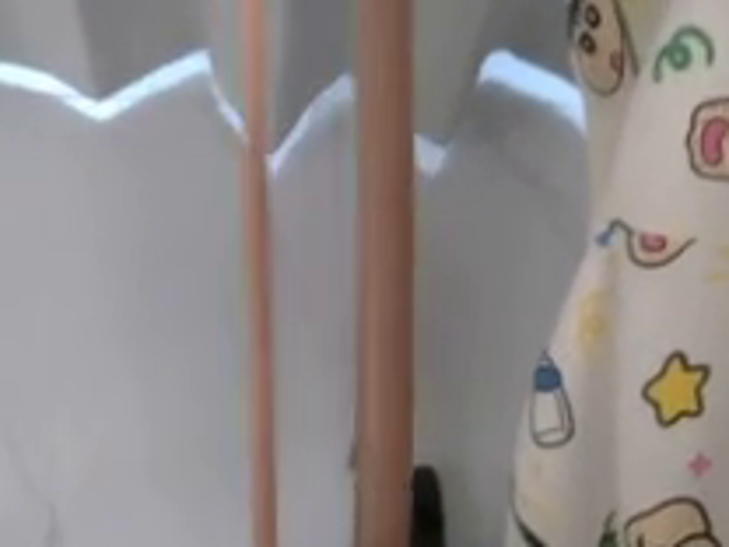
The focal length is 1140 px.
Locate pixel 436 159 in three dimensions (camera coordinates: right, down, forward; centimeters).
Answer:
(7.1, -11.6, 121.6)

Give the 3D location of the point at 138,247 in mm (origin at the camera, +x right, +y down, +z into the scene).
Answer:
(-230, -26, 1137)

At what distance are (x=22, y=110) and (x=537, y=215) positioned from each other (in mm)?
544

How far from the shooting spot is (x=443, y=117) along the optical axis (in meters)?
1.177

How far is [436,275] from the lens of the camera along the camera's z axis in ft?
3.833

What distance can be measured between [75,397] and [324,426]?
0.242 m

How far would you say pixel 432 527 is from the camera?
1036mm

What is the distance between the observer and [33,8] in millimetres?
1073

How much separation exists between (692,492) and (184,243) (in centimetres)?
83.9

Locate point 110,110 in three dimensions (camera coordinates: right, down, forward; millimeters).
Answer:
(-267, -168, 1184)

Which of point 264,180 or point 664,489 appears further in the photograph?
point 264,180

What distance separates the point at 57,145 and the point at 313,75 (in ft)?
0.897

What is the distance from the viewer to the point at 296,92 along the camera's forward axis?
113.8 cm

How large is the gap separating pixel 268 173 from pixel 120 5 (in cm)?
21.9

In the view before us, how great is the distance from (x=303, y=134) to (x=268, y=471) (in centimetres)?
36.0

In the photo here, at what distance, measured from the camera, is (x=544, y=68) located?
3.962 feet

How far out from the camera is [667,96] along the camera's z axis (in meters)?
0.368

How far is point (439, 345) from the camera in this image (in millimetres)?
1137

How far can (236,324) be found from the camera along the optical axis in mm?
1120

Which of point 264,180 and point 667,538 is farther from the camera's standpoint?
point 264,180
